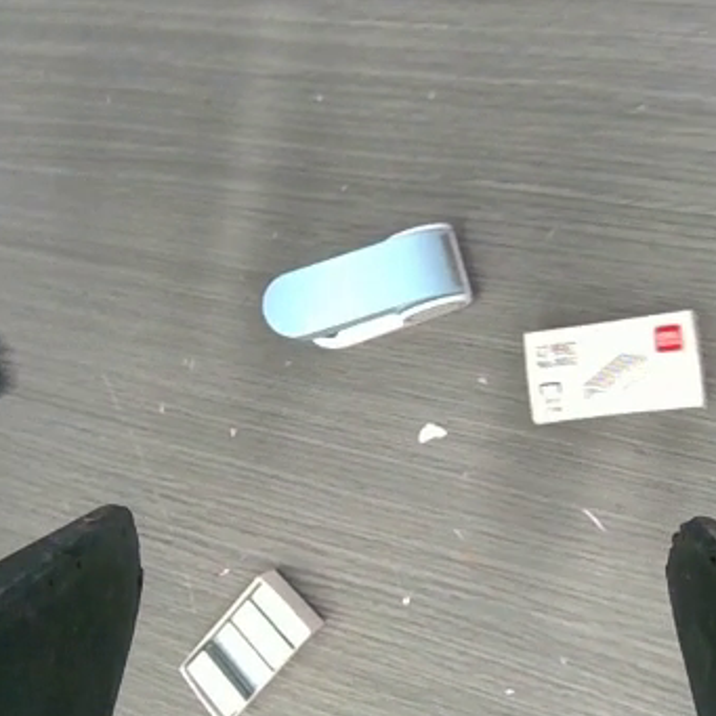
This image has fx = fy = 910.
[request] Tell me if the small staple box at [265, 624] is wider than 5 cm. Return a boolean.
[reply] false
[request] Depth reading at the small staple box at [265, 624]? Measure in cm.
[reply] 35.0 cm
